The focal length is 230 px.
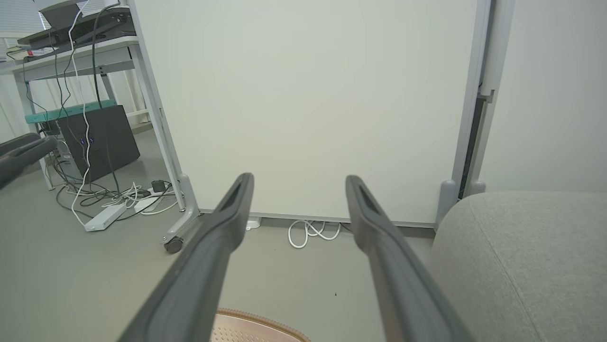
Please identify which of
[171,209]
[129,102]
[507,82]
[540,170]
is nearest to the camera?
[507,82]

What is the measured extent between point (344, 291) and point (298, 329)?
0.166 metres

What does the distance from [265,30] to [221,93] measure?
24.4 cm

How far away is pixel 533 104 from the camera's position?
0.566m

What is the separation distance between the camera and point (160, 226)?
1046 mm

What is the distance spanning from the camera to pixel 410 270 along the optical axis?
64 millimetres

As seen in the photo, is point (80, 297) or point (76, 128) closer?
point (80, 297)

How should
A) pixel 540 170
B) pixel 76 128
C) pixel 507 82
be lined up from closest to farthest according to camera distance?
pixel 507 82
pixel 540 170
pixel 76 128

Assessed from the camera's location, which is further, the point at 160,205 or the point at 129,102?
the point at 129,102

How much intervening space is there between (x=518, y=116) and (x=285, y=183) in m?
0.706

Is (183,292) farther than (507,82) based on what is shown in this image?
No

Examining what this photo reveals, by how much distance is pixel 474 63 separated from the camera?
56.5 cm

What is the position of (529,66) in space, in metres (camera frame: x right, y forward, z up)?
(0.557, 0.537, 0.250)

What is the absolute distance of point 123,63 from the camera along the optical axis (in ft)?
3.365

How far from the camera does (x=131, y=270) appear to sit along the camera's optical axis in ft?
2.663

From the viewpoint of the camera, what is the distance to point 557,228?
1.003 feet

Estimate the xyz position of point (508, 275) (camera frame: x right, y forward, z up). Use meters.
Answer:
(0.259, 0.278, -0.133)

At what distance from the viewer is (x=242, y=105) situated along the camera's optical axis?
0.759m

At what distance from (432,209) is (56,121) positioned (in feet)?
6.305

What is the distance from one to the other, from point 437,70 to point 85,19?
123.9cm

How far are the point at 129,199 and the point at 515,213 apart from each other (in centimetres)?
160.9

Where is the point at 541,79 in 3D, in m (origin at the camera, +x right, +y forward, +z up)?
(0.593, 0.539, 0.223)

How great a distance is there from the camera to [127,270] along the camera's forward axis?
814 millimetres
